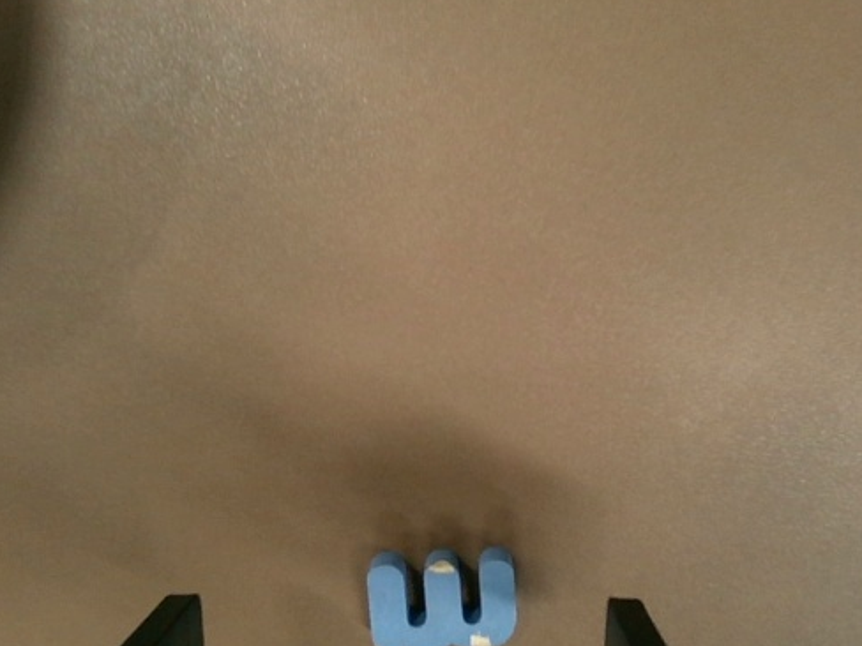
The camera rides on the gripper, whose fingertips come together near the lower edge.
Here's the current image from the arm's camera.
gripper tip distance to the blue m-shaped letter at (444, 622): 0.5 inches
